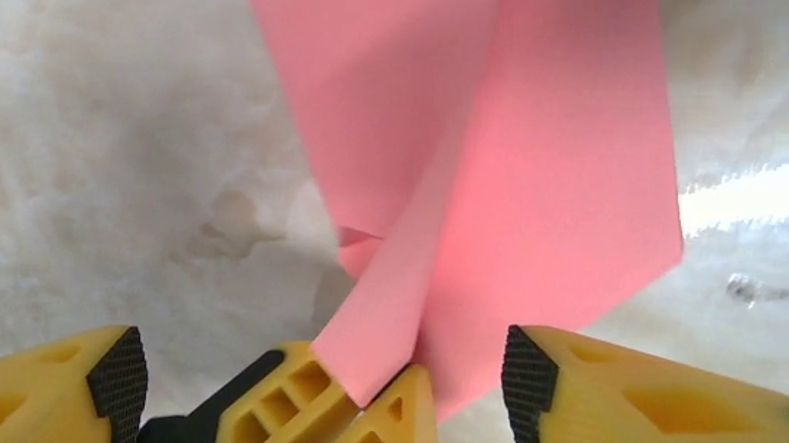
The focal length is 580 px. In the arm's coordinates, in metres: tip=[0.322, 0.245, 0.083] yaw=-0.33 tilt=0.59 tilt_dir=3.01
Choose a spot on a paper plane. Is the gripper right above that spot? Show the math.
Paper plane: at (512, 101)
Where the gripper would land: (483, 145)
Gap right in the image ≈ 0.004 m
Gap up in the image ≈ 0.014 m
Image right, in the arm's axes = (cos(yaw), sin(yaw)) = (cos(-0.33), sin(-0.33)) = (0.946, -0.324)
Image up, in the arm's axes = (-sin(yaw), cos(yaw)) = (0.324, 0.946)
Move = gap right · image right + gap up · image up = 0.004 · (0.946, -0.324) + 0.014 · (0.324, 0.946) = (0.008, 0.012) m
Target = tip + move = (0.322, 0.245) + (0.008, 0.012) = (0.330, 0.257) m
Length of the move = √(0.008² + 0.012²) = 0.014 m
Lined up (within 0.02 m)? 0.014 < 0.02, so yes
